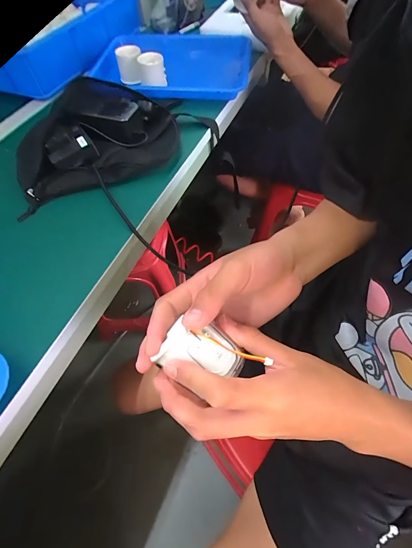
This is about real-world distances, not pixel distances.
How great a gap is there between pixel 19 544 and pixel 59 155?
985 millimetres

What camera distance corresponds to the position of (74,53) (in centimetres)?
76.3

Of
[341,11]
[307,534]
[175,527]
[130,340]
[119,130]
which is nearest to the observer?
[307,534]

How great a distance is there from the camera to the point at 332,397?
0.217 m

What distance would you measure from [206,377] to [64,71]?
104.1cm

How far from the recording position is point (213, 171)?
3.431ft

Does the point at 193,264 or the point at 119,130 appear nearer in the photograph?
the point at 119,130

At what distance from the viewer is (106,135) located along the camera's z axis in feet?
1.582

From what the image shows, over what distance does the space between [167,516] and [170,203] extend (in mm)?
888

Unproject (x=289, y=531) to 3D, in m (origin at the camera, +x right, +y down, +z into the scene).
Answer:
(0.105, 0.324, 0.354)

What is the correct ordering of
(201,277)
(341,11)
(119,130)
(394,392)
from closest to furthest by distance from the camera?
1. (201,277)
2. (394,392)
3. (119,130)
4. (341,11)

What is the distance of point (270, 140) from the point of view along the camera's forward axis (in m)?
0.814

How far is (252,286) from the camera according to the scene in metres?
0.231

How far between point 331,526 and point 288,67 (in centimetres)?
82.8

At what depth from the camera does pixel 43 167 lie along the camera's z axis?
17.43 inches

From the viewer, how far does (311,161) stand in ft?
2.830

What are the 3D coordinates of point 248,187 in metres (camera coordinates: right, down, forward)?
(0.144, -0.293, 0.949)

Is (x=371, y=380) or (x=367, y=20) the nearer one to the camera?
(x=371, y=380)

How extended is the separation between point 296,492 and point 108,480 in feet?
2.584

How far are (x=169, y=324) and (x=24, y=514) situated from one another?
0.960 meters

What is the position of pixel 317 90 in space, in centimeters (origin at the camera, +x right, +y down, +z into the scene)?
(22.1, -36.6, 56.0)

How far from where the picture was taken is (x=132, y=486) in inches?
36.32

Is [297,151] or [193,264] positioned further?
[193,264]
